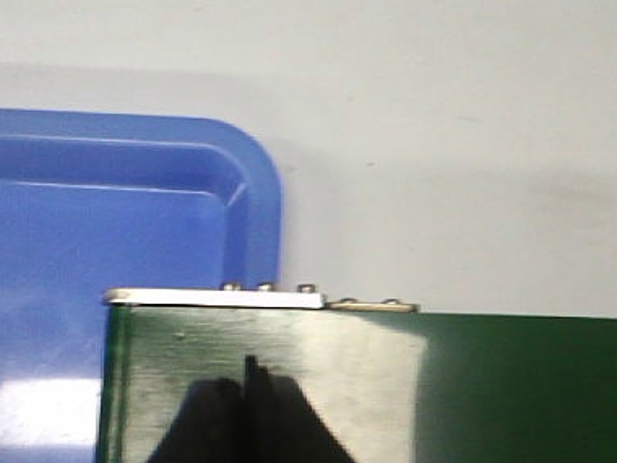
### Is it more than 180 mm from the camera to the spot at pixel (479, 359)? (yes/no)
Yes

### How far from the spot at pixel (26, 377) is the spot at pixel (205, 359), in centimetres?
10.3 cm

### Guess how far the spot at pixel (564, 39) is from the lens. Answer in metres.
0.374 m

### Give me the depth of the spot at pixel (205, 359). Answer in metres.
0.267 m

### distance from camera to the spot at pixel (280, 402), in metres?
0.101 m

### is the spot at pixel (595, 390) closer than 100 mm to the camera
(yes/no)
No

